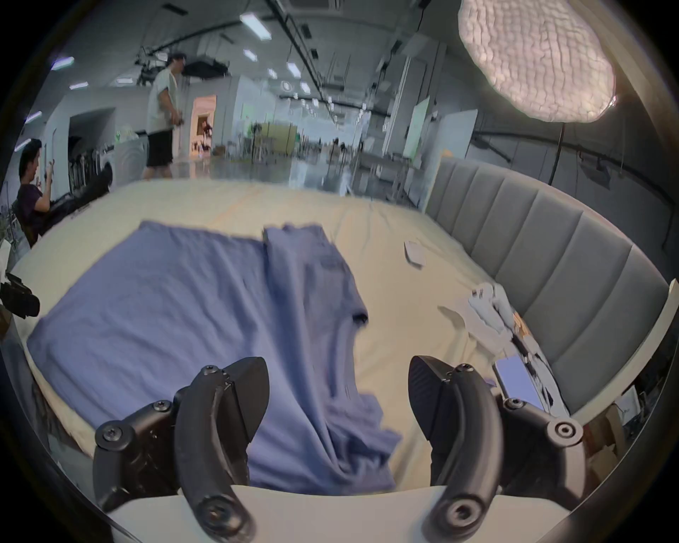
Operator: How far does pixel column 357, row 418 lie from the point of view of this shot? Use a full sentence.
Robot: Pixel column 357, row 418 lies at roughly 191 millimeters from the camera.
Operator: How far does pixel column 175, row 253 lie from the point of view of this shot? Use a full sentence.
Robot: Pixel column 175, row 253 lies at roughly 343 millimeters from the camera.
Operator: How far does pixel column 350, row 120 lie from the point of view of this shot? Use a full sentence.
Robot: Pixel column 350, row 120 lies at roughly 5418 millimeters from the camera.
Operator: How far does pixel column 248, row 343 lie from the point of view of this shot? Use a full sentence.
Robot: Pixel column 248, row 343 lies at roughly 240 millimeters from the camera.
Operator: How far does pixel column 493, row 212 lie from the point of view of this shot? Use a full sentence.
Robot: Pixel column 493, row 212 lies at roughly 543 millimeters from the camera.
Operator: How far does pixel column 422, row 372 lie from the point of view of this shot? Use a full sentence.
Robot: Pixel column 422, row 372 lies at roughly 73 millimeters from the camera.
